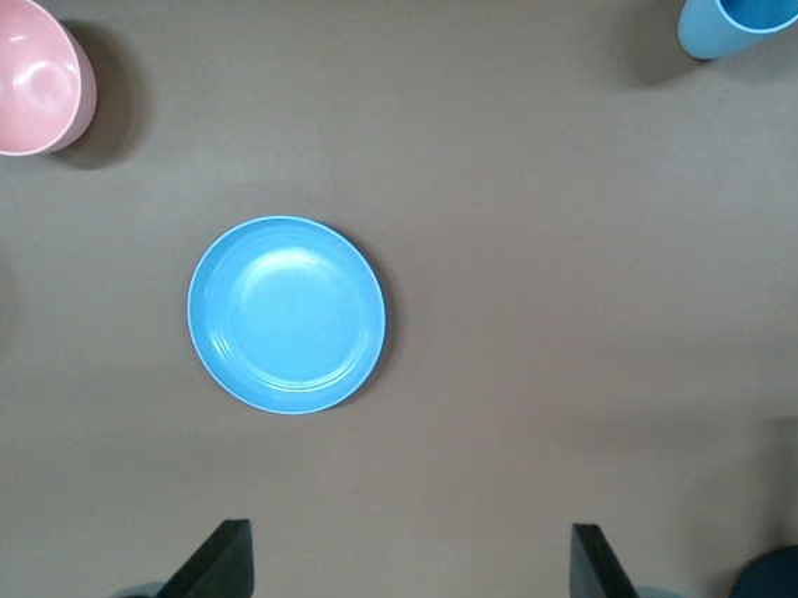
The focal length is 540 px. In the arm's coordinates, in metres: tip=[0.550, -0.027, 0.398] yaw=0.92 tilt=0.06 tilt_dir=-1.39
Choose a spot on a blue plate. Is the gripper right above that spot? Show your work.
Blue plate: at (285, 298)
Spot straight below the gripper: (454, 333)
Offset right in the image ≈ -0.172 m
Offset up in the image ≈ 0.038 m
Image right, in the arm's axes = (cos(yaw), sin(yaw)) = (cos(0.92), sin(0.92)) = (0.606, 0.796)
Image up, in the arm's axes = (-sin(yaw), cos(yaw)) = (-0.796, 0.606)
Move = offset right × image right + offset up × image up = -0.172 × (0.606, 0.796) + 0.038 × (-0.796, 0.606) = (-0.134, -0.114) m
Goal = tip + move = (0.550, -0.027) + (-0.134, -0.114) = (0.416, -0.141) m
Length of the move = √((-0.134)² + (-0.114)²) = 0.176 m
Lined up (within 0.02 m)? 0.176 ≥ 0.02, so no
